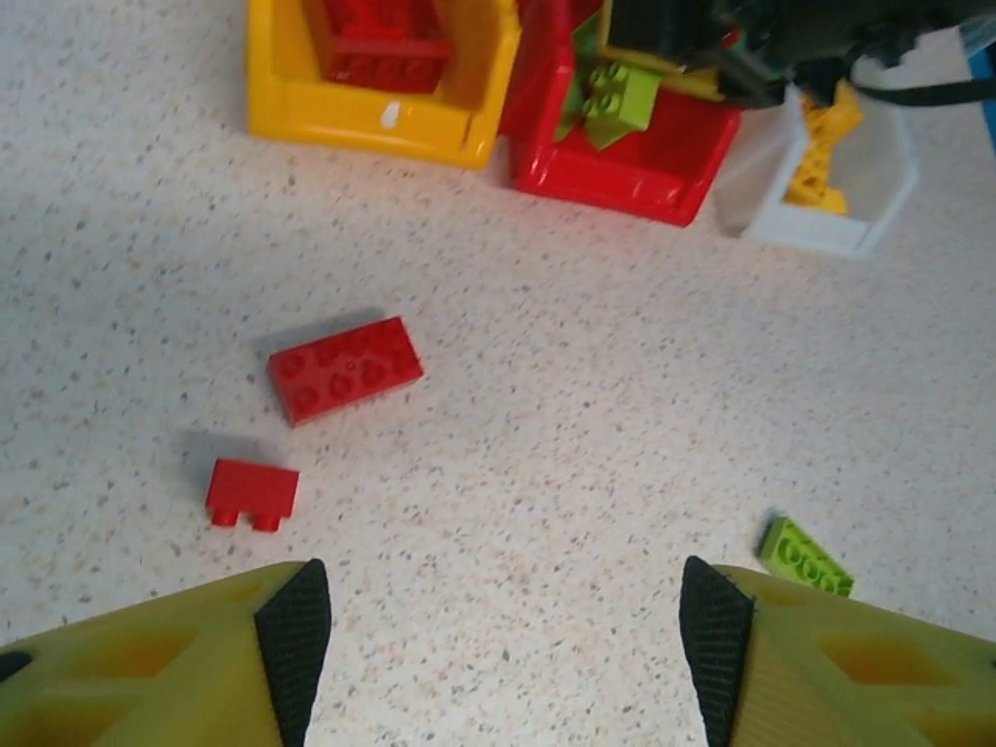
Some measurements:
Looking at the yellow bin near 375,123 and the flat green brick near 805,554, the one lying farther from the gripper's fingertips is the flat green brick.
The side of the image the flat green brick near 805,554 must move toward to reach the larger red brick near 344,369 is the left.
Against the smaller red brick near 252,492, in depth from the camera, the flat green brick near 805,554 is farther.
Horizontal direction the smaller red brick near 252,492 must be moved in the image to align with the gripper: right.
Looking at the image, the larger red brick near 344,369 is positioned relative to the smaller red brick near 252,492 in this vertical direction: up.
